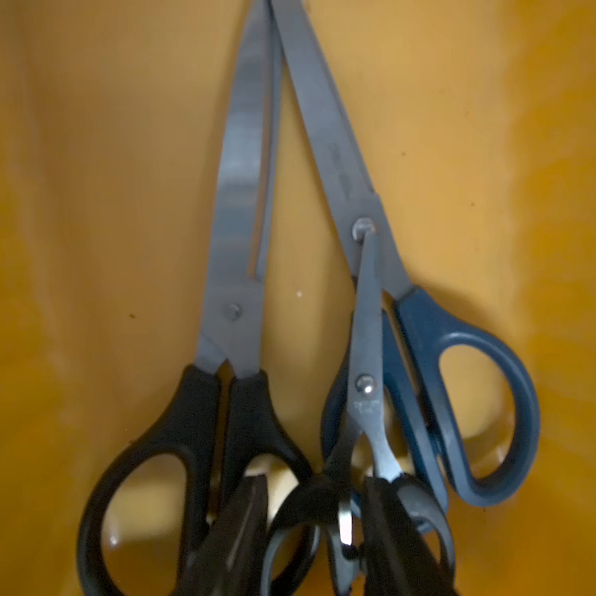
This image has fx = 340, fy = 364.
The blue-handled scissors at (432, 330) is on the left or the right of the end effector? Right
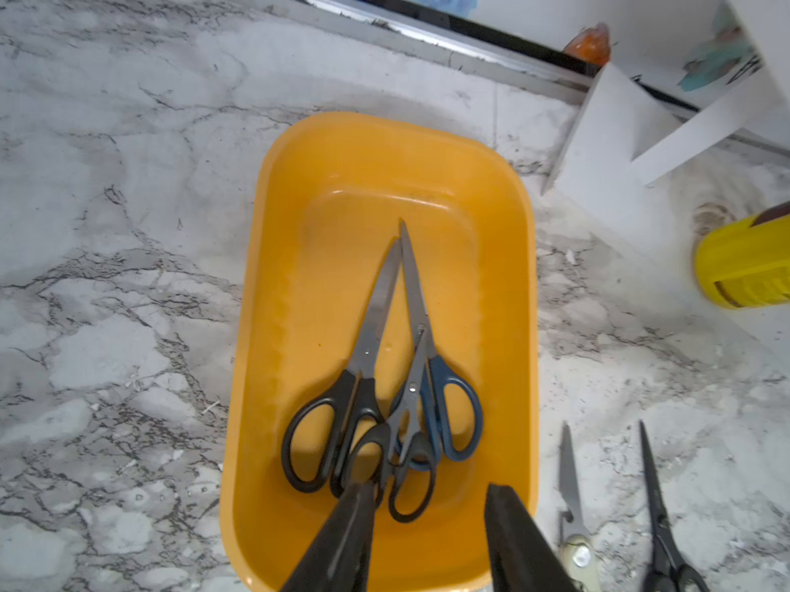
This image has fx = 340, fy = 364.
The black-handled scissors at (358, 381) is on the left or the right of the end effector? Left
